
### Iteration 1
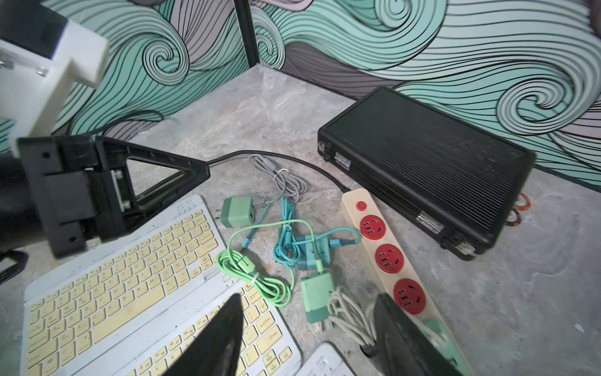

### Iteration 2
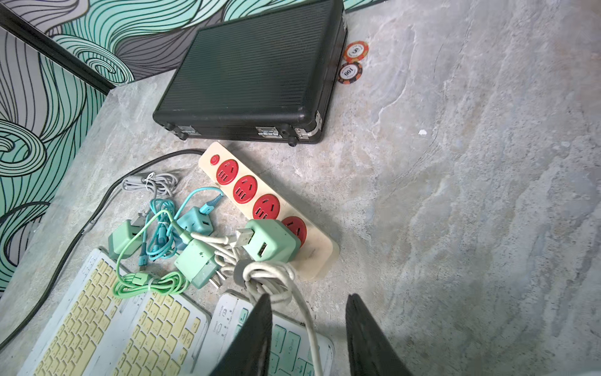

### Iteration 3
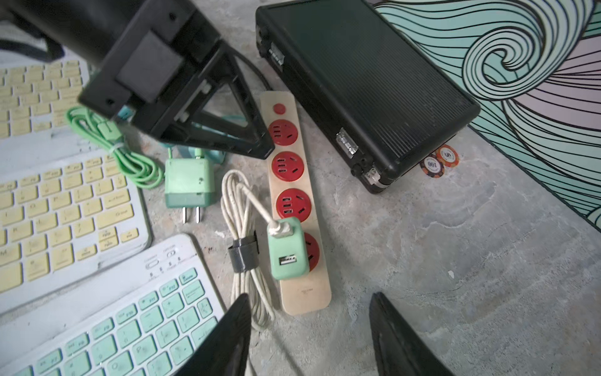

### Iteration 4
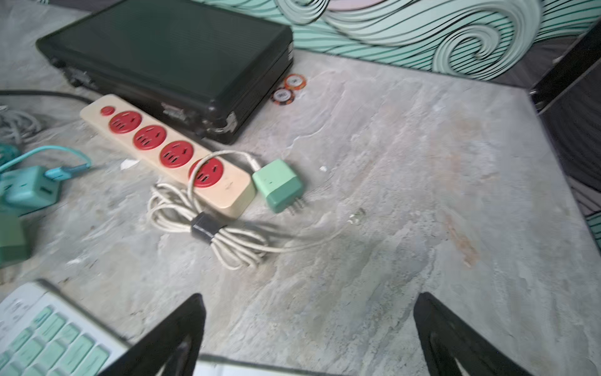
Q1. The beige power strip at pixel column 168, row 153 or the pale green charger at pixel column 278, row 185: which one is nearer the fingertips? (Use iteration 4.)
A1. the pale green charger

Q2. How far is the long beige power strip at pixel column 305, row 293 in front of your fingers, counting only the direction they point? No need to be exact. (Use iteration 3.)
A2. ~7 centimeters

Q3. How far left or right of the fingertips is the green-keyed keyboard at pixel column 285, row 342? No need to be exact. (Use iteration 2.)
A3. 2 centimeters left

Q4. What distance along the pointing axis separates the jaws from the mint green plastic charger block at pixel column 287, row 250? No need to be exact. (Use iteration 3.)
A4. ~5 centimeters

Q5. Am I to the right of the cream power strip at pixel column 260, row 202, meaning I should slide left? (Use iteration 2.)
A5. yep

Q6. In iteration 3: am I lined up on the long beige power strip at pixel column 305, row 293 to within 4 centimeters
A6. nope

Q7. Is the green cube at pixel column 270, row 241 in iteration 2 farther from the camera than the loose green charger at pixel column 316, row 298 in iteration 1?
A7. nope

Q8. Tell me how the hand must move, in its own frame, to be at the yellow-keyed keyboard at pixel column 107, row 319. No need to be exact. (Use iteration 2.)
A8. 30 centimeters left, 22 centimeters down, 13 centimeters forward

